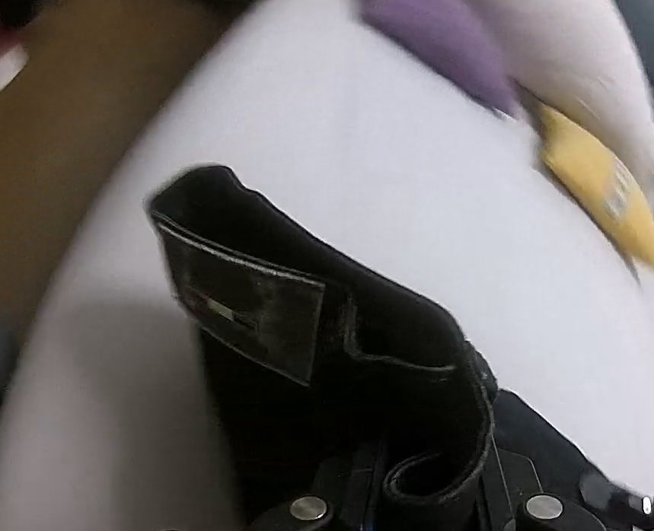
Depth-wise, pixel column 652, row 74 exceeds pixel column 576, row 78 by 14.5 inches.
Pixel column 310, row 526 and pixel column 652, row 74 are 83.4 inches apart.
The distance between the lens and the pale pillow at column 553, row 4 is 44.4 inches.
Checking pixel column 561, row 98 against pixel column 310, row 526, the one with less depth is pixel column 310, row 526.
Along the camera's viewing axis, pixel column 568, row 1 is 44.4 inches out.
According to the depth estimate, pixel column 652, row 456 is 23.9 inches from the camera.
